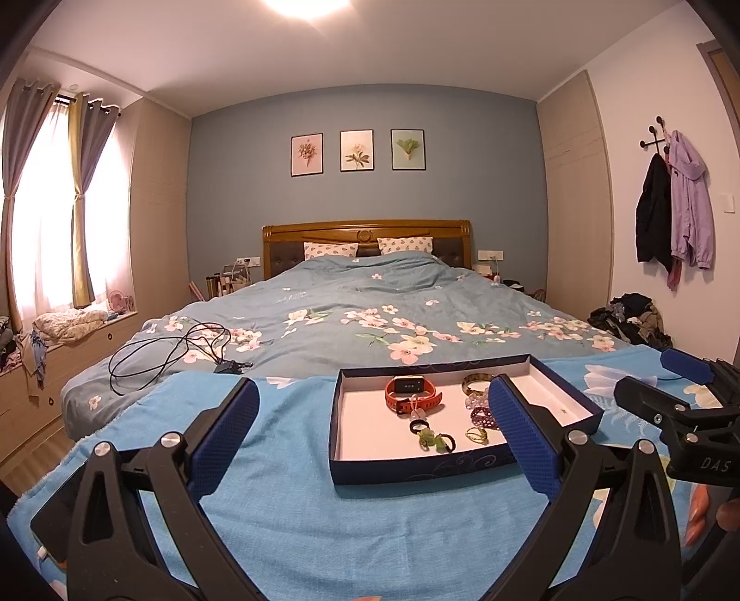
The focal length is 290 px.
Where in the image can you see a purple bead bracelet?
[481,417]

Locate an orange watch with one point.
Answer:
(410,393)

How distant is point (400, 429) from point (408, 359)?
12.58 inches

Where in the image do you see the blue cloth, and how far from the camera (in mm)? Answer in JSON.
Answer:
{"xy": [287, 509], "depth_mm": 177}

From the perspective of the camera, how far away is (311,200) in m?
2.348

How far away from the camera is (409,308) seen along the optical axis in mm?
1100

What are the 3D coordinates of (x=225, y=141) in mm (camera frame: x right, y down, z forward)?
(-1460, -1552, 2231)

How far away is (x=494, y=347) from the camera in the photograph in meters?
0.685

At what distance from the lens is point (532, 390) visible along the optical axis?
345 millimetres

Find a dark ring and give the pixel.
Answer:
[419, 426]

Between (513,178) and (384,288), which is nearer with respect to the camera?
(384,288)

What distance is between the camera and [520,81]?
174.3 cm

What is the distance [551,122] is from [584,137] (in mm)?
545

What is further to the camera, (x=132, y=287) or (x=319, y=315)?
(x=132, y=287)

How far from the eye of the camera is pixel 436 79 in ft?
6.523

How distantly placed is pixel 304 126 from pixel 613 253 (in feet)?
8.999

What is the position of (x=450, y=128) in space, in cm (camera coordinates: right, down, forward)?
(69.7, -153.2, 217.8)

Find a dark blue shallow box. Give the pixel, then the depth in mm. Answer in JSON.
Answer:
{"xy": [398, 469], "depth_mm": 210}

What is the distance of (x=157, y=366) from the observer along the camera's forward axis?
590mm

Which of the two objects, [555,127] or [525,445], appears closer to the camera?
[525,445]

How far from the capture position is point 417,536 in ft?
0.506

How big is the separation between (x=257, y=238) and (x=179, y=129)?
153.3 cm

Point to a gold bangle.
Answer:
(475,382)
